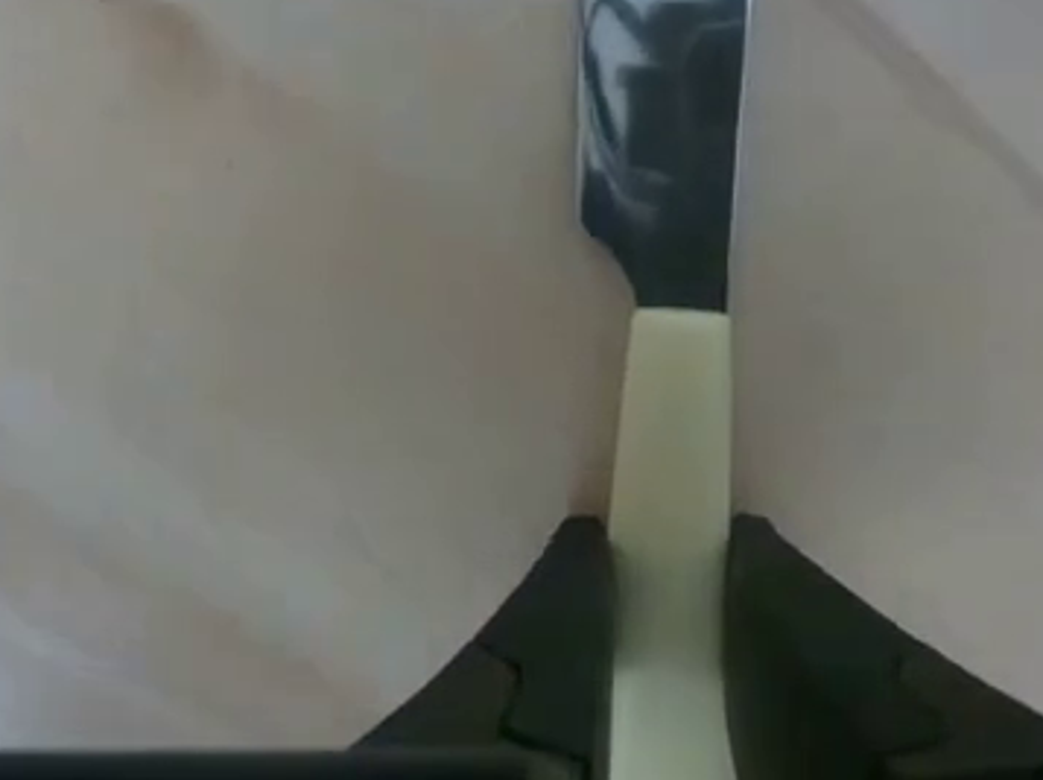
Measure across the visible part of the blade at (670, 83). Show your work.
Actual size ≈ 1.4 cm
Opposite edges: (580, 79), (741, 87)
Size in pixels = √((741 − 580)² + (87 − 79)²) = 161 px
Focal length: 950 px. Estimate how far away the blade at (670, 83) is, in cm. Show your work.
Distance from the camera = focal length × actual size / size in pixels = 950 × 1.4 / 161 = 8.3 cm
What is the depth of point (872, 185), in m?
0.087
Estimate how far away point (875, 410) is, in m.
0.096
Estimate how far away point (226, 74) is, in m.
0.084
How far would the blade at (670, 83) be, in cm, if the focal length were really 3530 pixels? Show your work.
Distance from the camera = focal length × actual size / size in pixels = 3530 × 1.4 / 161 = 30.7 cm
